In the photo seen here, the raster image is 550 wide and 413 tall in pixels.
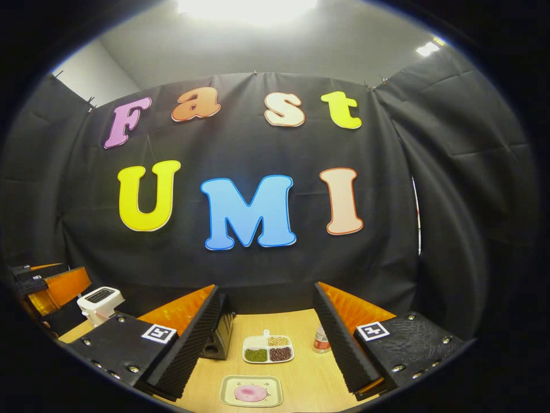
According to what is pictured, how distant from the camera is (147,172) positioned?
1.967 feet

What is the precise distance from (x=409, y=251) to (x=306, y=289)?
54.0 centimetres

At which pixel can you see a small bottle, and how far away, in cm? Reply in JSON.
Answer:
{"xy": [320, 339], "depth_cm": 36.8}

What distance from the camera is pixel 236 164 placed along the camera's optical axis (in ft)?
2.154

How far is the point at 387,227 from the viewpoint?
2.331ft

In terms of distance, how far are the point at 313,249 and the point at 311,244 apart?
2.4 centimetres

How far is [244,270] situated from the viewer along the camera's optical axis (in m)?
0.651

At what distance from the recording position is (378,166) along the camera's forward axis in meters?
0.730

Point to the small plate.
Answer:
(251, 390)

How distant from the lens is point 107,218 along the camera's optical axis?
53.7cm

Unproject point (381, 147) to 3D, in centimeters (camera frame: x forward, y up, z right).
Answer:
(73.4, 32.4, 51.5)

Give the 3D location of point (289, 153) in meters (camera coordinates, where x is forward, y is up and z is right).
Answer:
(0.688, 0.234, 0.059)

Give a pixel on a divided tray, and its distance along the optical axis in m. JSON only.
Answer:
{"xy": [267, 349], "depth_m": 0.407}

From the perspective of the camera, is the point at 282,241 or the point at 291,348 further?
the point at 282,241

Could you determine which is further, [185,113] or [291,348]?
[185,113]

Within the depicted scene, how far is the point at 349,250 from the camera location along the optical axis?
27.42 inches

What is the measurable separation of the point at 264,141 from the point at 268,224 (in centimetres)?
36.2

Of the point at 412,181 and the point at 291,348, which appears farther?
the point at 412,181

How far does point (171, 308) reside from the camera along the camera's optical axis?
8.9cm

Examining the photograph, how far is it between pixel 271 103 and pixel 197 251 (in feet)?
2.524
